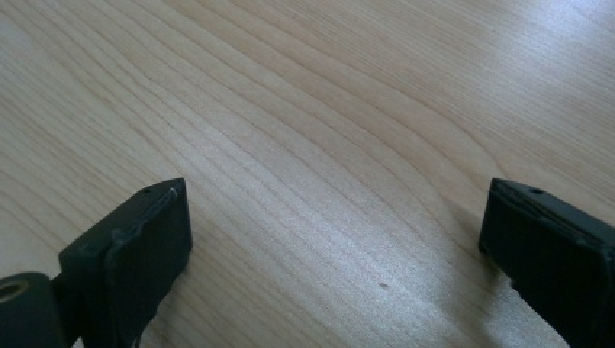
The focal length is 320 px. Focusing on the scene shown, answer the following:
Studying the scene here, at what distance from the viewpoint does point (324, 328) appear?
88mm

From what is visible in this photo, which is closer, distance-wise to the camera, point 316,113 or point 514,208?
point 514,208

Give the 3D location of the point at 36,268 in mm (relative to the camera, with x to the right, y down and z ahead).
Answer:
(-83, 29, 96)

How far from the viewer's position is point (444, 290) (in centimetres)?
9.2

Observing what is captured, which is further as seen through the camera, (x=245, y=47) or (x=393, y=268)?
(x=245, y=47)

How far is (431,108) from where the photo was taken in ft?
0.40

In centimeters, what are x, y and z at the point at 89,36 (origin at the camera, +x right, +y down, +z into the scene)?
(-10.0, -6.3, 14.3)

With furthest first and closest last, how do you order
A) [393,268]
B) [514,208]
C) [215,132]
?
1. [215,132]
2. [393,268]
3. [514,208]

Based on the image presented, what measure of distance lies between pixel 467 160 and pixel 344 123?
0.151 ft

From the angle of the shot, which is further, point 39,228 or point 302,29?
point 302,29

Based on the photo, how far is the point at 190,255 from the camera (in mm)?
98

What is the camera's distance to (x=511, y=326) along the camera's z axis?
88 mm

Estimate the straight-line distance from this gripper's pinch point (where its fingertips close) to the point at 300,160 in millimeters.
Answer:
16

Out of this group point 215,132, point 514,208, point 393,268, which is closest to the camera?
point 514,208

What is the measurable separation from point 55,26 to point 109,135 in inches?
2.95

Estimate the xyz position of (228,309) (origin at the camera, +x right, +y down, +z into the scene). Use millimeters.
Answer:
(-23, 39, 91)

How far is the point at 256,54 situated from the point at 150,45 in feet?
0.16

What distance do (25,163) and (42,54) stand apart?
0.06 meters

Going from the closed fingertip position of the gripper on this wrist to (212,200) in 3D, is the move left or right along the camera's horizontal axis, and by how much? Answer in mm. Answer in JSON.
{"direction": "left", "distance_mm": 41}

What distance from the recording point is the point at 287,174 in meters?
0.11

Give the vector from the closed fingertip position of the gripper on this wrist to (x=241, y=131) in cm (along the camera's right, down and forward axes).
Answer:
(-3.3, -2.3, 0.6)

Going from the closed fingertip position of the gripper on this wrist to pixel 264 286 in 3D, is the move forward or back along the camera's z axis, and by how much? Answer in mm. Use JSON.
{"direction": "back", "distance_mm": 19}

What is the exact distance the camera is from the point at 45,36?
14.3 cm

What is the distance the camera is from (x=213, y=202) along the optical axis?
106 mm

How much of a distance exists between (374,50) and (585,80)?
8.7 cm

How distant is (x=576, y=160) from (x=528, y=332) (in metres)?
0.07

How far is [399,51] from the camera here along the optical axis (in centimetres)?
13.7
